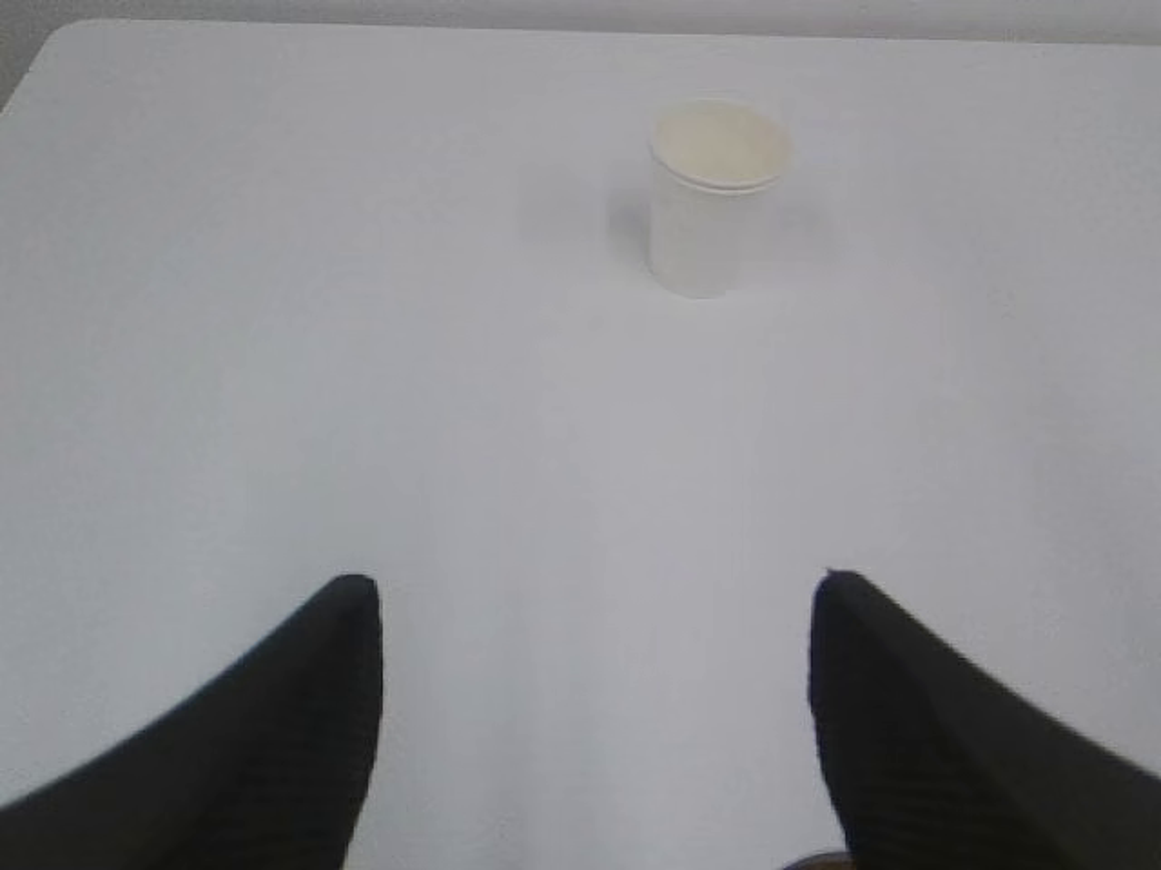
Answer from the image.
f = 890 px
the paper cup at (x=719, y=153), width Answer: 5.7 cm
What would the paper cup at (x=719, y=153) measure tip to tip? Answer: 10.2 cm
please estimate depth for the paper cup at (x=719, y=153) Answer: 48.6 cm
